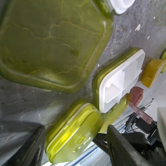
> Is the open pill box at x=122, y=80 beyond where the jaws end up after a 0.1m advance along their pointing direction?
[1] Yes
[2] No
2
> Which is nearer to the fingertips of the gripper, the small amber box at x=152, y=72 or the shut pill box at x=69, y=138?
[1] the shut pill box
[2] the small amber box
1
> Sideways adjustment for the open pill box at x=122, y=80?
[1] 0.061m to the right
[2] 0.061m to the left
1
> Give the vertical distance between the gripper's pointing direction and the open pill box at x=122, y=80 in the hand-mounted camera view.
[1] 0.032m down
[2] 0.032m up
2
